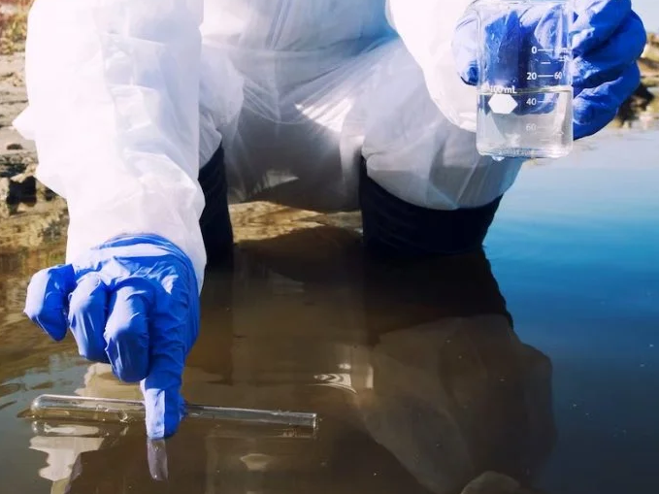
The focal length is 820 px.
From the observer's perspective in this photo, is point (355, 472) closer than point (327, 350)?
Yes

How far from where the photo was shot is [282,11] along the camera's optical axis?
188 cm

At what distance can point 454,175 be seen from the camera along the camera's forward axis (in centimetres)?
177

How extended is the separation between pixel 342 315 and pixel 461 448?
59cm

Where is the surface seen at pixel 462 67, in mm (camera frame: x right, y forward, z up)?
(205, 1297, 281)

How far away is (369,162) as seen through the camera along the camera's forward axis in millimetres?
1865

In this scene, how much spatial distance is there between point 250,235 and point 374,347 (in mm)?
1066

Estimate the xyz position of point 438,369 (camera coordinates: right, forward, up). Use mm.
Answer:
(169, 1338, -192)

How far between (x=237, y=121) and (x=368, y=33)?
1.35 feet

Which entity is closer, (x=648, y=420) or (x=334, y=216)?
(x=648, y=420)

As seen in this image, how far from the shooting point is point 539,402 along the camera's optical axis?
1.19 meters

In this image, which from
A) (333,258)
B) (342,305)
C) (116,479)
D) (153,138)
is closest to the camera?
(116,479)

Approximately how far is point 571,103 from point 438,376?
0.45 meters

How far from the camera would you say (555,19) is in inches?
44.5

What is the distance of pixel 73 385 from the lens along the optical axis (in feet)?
4.08

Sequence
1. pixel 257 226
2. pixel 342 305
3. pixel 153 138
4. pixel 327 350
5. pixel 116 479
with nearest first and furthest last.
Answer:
pixel 116 479 → pixel 153 138 → pixel 327 350 → pixel 342 305 → pixel 257 226

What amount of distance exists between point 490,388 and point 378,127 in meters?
0.73

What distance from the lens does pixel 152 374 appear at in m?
0.96

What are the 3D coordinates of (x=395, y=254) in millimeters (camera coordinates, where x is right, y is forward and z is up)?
(159, 2054, -18)

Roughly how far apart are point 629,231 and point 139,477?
1.74m

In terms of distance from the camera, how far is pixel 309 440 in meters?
1.06

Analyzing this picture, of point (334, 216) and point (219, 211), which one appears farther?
point (334, 216)

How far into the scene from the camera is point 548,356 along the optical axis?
137 centimetres
